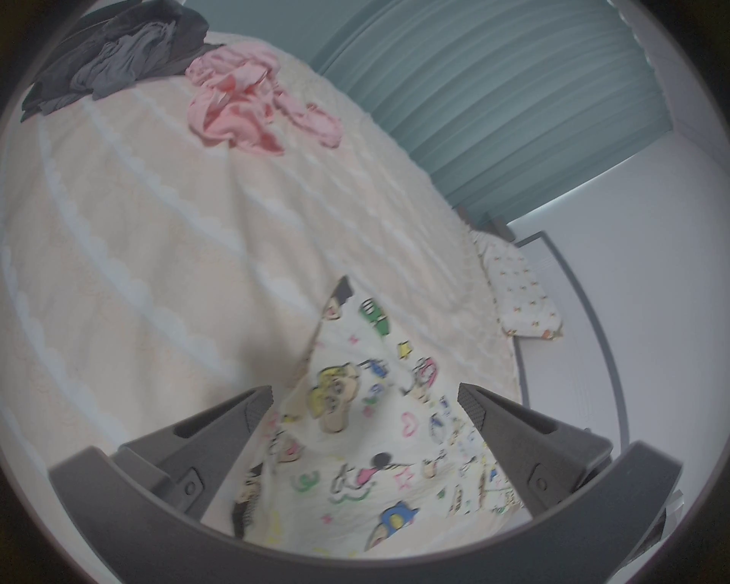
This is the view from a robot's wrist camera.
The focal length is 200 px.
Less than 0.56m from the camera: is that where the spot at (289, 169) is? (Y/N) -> Y
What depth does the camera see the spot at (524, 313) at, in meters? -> It's roughly 0.700m from the lens.
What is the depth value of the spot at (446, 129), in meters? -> 0.935m or so.
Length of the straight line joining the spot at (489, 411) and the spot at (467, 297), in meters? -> They're about 0.492m apart.
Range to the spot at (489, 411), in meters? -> I'd estimate 0.064m.
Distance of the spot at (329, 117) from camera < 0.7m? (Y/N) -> Y
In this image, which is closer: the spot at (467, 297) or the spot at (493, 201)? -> The spot at (467, 297) sits closer.
